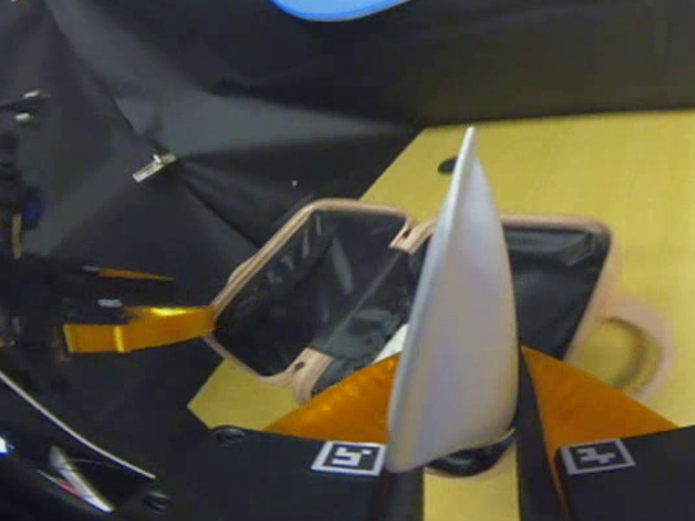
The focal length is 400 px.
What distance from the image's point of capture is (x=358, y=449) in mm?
81

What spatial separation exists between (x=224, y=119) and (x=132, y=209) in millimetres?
336

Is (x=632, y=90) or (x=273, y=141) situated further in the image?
(x=273, y=141)

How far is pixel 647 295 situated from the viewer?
0.974 feet

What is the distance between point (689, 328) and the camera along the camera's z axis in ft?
0.814

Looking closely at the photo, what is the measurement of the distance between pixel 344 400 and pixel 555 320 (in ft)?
0.896

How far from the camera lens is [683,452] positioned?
1.98 inches

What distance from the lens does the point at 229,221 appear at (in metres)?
0.881

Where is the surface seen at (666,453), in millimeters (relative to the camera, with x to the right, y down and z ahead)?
(62, 52, 53)

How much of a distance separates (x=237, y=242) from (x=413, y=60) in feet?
2.077

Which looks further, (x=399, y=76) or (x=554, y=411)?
(x=399, y=76)

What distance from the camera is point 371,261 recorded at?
0.455 m

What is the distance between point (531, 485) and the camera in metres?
0.066

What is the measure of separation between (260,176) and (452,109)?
0.406 meters

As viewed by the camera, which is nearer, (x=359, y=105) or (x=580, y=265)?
(x=580, y=265)

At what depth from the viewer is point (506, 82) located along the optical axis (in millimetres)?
497

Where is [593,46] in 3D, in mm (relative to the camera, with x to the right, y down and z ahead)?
(295, -312, 357)
